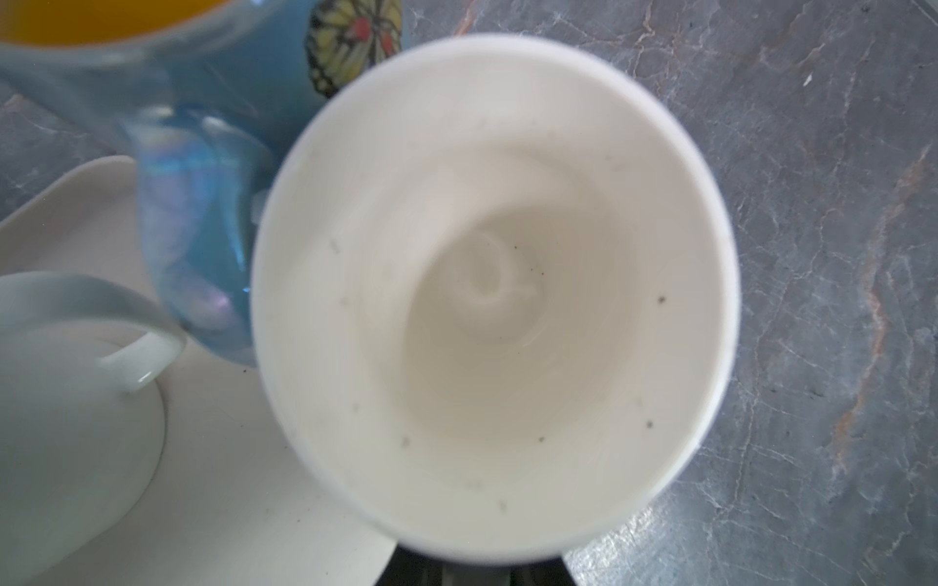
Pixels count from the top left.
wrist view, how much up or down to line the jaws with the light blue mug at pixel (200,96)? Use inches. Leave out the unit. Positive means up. 3.5
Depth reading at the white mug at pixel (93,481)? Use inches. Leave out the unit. 4.5
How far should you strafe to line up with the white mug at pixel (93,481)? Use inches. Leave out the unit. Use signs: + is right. -5.3
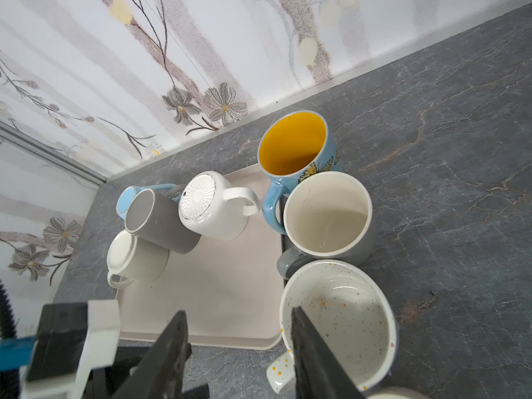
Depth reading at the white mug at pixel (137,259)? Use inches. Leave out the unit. 16.1
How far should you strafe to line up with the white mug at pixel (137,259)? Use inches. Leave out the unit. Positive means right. -7.0
